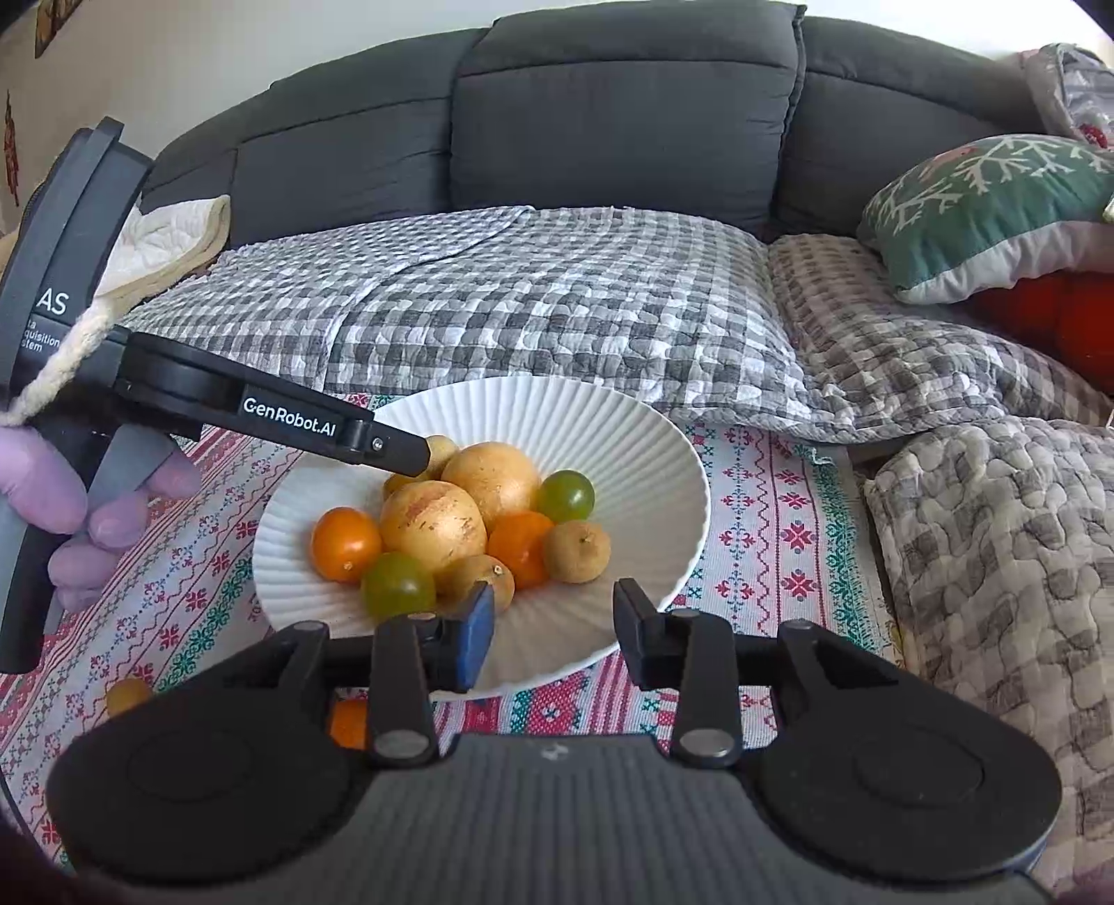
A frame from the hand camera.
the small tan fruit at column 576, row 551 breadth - 1.1 in
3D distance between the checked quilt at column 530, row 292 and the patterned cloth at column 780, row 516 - 10.1 in
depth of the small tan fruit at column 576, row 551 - 8.1 in
